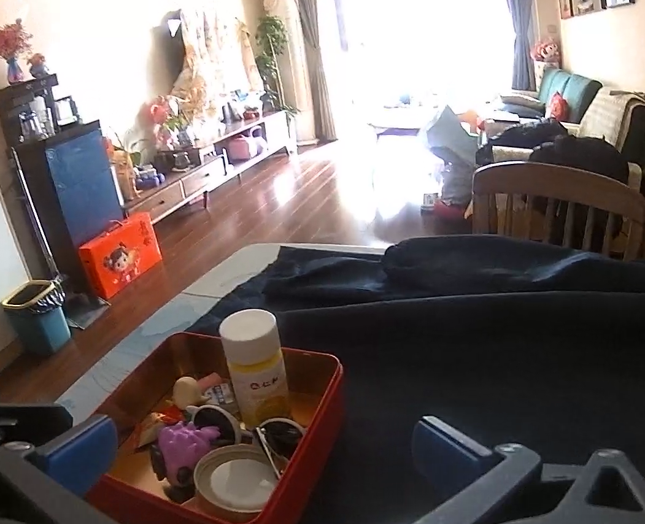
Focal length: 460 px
The distance of the tin at (178, 515) from the cloth at (522, 362) is about 35.0 cm.
The camera is separated from the tin at (178, 515) by 24.6 cm.
The depth of the point at (129, 94) is 276.7 cm.
Depth-wise, of the point at (448, 40) and the point at (188, 336), the nearer is the point at (188, 336).
